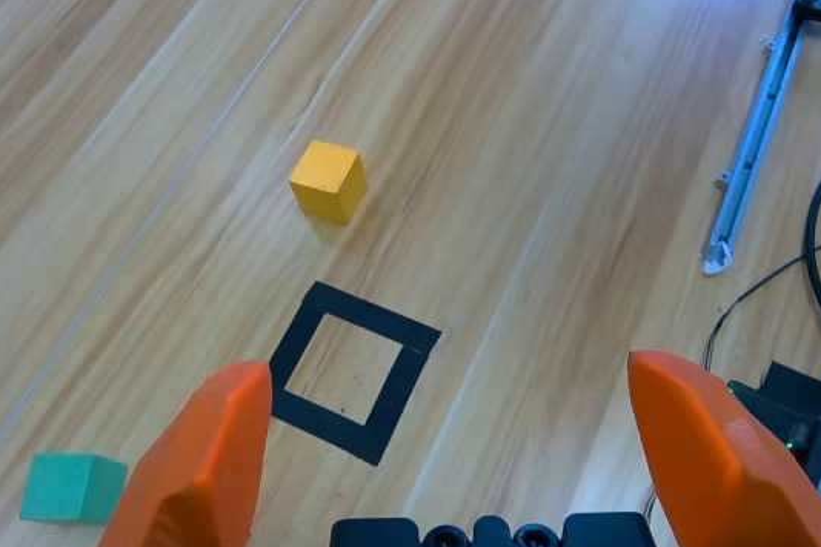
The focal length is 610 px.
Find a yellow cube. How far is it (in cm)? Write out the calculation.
Pixel: (328, 182)
Edge pixels: (318, 217), (339, 146)
Size in pixels = √((339 - 318)² + (217 - 146)²) = 74 px
Actual size ≈ 5.4 cm
Depth = focal length · actual size / size in pixels = 610 · 5.4 / 74 = 44.5 cm
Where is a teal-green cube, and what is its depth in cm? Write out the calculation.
Pixel: (74, 486)
Edge pixels: (72, 521), (76, 453)
Size in pixels = √((76 - 72)² + (521 - 453)²) = 68 px
Actual size ≈ 4.0 cm
Depth = focal length · actual size / size in pixels = 610 · 4.0 / 68 = 35.9 cm
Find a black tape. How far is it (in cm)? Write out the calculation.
Pixel: (365, 440)
Edge pixels: (313, 435), (375, 304)
Size in pixels = √((375 - 313)² + (435 - 304)²) = 145 px
Actual size ≈ 10.1 cm
Depth = focal length · actual size / size in pixels = 610 · 10.1 / 145 = 42.5 cm
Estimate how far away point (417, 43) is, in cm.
52.1
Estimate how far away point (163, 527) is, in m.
0.089
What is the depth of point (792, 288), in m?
0.401
